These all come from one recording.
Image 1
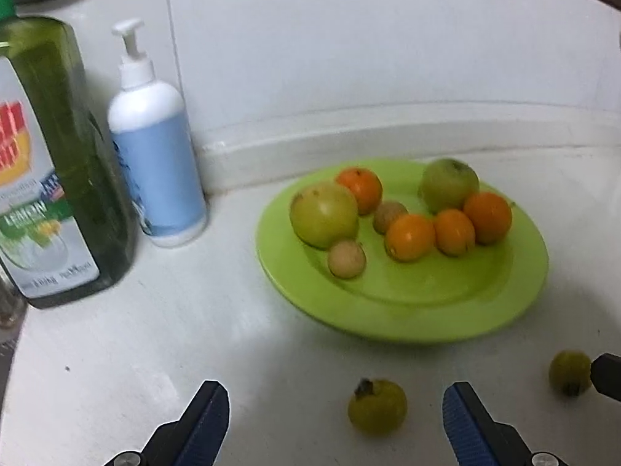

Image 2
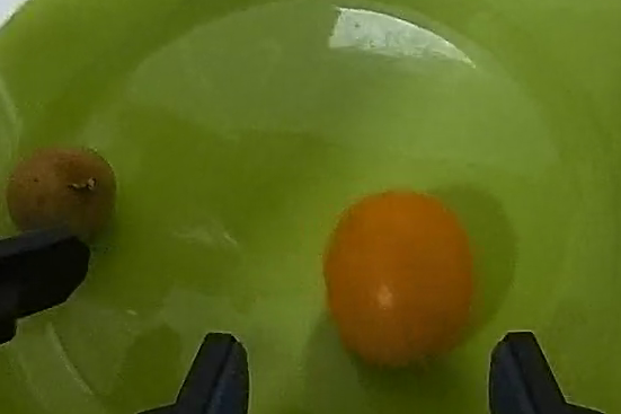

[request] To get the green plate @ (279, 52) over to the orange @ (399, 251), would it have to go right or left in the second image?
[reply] right
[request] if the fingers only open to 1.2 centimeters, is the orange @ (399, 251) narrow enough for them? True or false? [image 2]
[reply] false
